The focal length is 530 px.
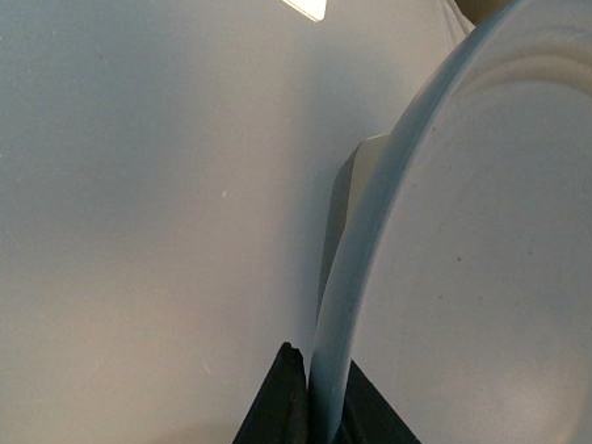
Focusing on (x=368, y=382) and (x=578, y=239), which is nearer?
(x=368, y=382)

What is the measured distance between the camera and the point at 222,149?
407 mm

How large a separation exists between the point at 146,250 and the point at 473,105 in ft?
0.885

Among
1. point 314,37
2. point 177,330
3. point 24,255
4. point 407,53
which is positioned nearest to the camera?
point 24,255

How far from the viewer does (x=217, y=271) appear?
38.7 centimetres

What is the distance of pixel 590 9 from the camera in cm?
13.4

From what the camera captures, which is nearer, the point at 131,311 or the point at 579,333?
the point at 579,333

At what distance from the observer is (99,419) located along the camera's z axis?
312 millimetres

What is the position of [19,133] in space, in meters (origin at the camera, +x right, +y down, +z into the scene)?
(-0.168, -0.054, 0.308)

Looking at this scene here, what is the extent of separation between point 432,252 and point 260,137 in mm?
324

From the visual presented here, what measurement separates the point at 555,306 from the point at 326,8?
16.69 inches

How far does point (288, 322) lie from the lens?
1.393 ft

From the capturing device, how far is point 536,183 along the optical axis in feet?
0.487

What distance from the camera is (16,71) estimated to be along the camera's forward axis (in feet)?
1.023

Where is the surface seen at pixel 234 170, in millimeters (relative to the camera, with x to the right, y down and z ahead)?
(-49, -40, 411)

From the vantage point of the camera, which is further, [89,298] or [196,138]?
[196,138]

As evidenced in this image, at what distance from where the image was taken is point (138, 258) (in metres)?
0.348

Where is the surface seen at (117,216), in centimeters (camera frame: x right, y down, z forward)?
(-11.9, -0.4, 34.2)

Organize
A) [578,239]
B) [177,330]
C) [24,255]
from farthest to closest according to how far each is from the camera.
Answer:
[177,330] → [24,255] → [578,239]

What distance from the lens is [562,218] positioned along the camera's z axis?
0.157 m

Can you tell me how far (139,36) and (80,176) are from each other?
4.56 inches

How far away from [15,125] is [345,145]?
0.289 metres

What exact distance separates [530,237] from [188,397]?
10.92 inches
